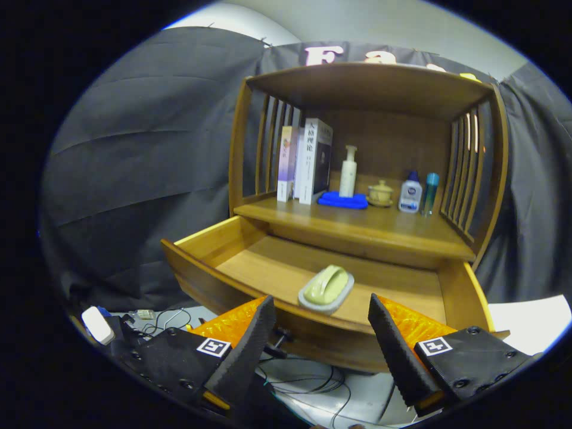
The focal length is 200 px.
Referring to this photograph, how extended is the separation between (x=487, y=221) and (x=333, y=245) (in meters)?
0.35

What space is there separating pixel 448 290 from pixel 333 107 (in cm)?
69.2

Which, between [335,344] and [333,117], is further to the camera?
[333,117]

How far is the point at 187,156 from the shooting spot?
2.819ft

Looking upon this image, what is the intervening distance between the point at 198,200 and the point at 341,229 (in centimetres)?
81.6

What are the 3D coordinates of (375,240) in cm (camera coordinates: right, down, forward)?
(15.0, 5.0, 30.2)

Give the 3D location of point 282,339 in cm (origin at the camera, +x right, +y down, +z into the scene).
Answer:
(-1.3, 16.7, 18.5)

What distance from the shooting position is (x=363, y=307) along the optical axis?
28.0cm

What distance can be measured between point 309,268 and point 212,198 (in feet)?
2.48

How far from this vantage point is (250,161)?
1081mm

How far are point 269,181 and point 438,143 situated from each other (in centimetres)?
55.9

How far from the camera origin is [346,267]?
40.4cm

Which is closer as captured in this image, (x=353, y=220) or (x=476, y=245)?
(x=476, y=245)

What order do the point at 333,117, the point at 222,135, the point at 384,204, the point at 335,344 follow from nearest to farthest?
the point at 335,344
the point at 384,204
the point at 333,117
the point at 222,135

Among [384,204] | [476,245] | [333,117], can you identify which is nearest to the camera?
[476,245]

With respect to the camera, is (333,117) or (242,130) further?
(333,117)

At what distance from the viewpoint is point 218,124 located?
91.8cm

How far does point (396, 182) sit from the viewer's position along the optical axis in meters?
0.55

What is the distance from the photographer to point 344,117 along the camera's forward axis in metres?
0.58

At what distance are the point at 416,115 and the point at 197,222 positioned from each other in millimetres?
1087

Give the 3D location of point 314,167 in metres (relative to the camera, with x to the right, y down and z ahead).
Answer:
(0.070, -0.141, 0.490)

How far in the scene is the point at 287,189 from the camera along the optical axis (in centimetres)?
53.2

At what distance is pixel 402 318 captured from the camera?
0.09m
